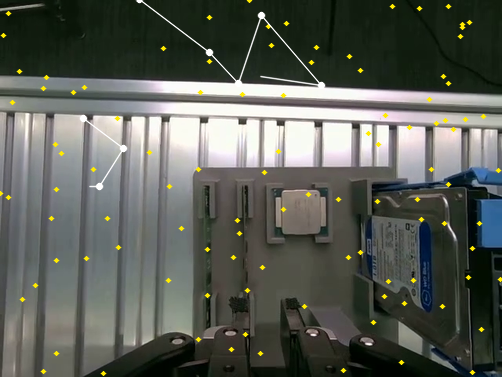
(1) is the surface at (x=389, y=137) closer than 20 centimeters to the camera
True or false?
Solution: false
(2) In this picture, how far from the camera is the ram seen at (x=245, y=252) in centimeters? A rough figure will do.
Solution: 30
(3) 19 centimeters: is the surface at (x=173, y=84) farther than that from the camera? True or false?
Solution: true
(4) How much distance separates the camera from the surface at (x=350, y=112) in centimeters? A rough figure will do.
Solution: 33
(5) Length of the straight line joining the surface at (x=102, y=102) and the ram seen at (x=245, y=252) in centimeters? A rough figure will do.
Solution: 21
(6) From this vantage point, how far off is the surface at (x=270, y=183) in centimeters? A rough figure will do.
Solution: 31
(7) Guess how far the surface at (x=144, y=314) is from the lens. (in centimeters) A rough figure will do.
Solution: 31
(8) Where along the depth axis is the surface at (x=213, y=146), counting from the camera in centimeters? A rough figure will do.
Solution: 32
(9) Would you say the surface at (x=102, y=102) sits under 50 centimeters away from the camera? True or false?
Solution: true
